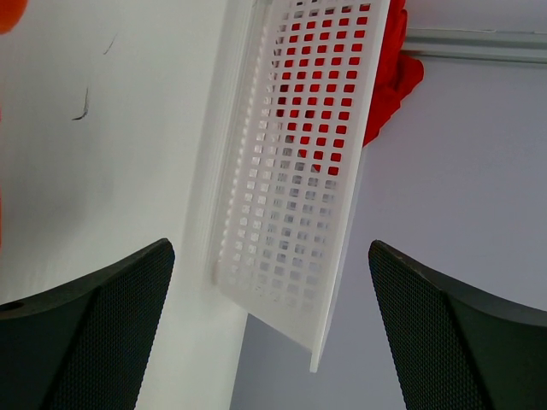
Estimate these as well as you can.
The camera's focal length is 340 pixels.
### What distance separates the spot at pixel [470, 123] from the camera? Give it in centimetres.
It's about 44.6 centimetres away.

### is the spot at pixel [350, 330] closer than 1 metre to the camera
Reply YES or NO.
YES

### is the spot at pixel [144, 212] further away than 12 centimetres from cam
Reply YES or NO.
YES

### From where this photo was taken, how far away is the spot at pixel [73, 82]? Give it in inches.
Approximately 5.3 inches.

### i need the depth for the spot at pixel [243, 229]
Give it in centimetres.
About 28.2 centimetres.

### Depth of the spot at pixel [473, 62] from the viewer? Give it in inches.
That's 17.5 inches.

